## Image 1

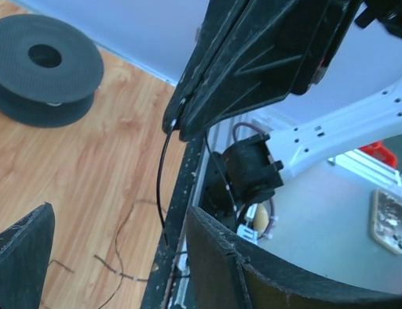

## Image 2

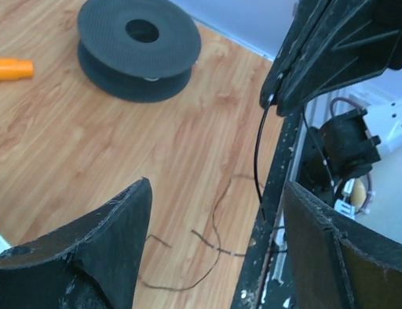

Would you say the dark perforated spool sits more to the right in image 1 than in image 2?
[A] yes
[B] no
B
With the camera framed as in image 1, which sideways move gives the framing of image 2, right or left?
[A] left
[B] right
A
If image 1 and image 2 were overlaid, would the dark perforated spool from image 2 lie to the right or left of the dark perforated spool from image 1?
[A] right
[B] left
A
